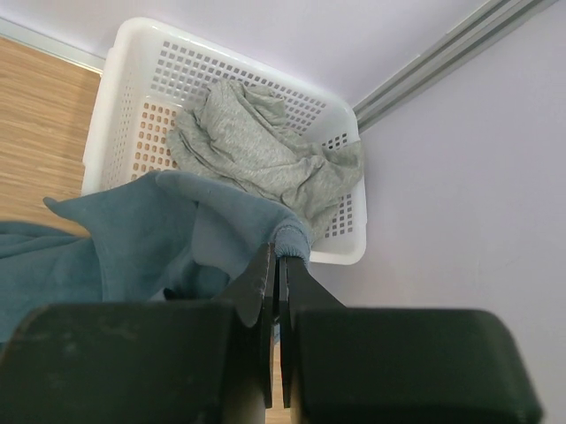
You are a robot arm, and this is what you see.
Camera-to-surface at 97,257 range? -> 30.5 centimeters
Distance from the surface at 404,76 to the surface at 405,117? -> 5.6 centimeters
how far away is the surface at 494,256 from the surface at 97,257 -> 37.7 centimeters
